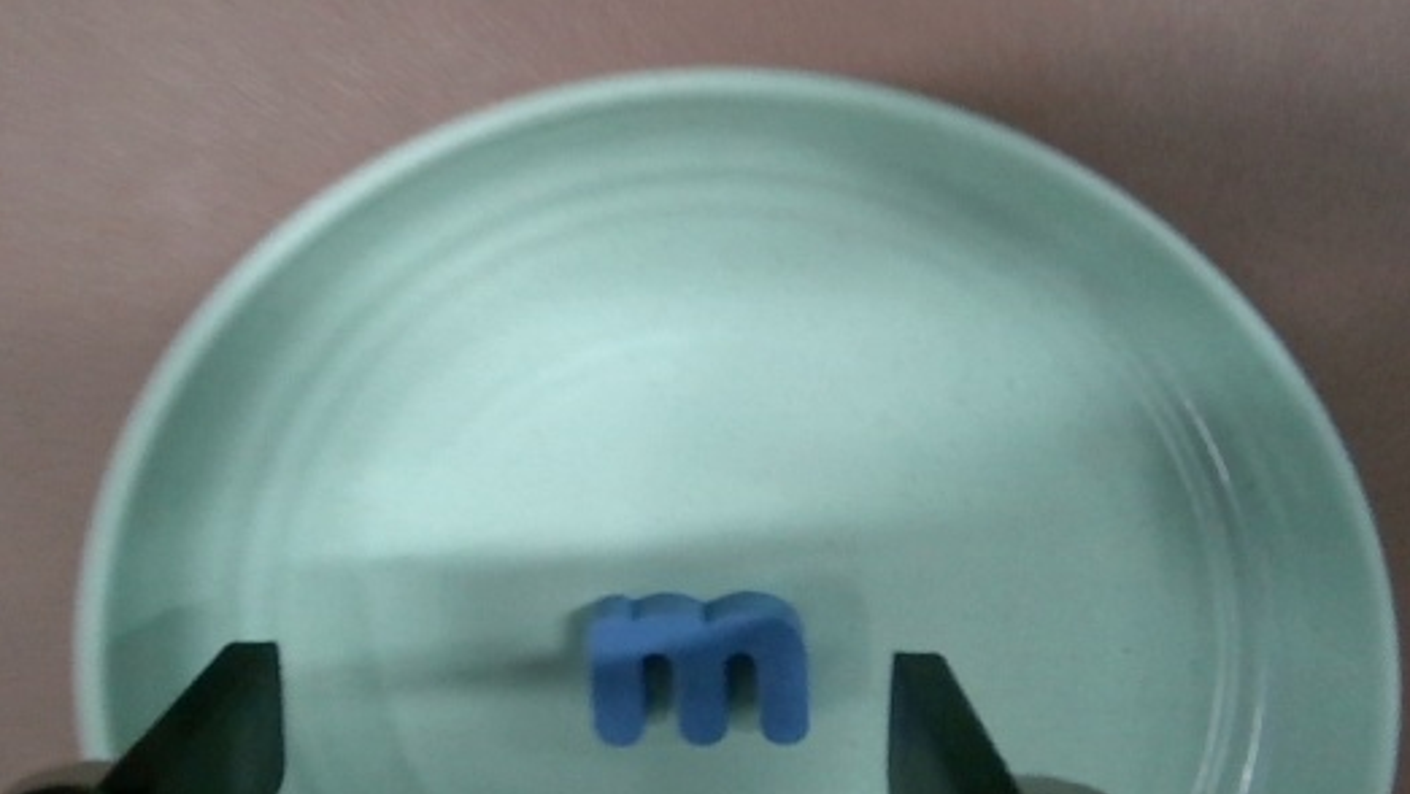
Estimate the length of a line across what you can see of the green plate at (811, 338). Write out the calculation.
True size ≈ 18.7 cm
Edge pixels: (98, 507), (1365, 507)
Size in the image = 1365 − 98 = 1267 px
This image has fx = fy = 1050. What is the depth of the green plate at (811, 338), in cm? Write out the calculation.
Distance = focal length × true size / size in the image = 1050 × 18.7 / 1267 = 15.5 cm
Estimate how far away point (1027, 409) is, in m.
0.168
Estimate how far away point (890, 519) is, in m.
0.175
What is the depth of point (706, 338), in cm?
17.2
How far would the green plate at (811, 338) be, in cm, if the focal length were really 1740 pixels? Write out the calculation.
Distance = focal length × true size / size in the image = 1740 × 18.7 / 1267 = 25.7 cm
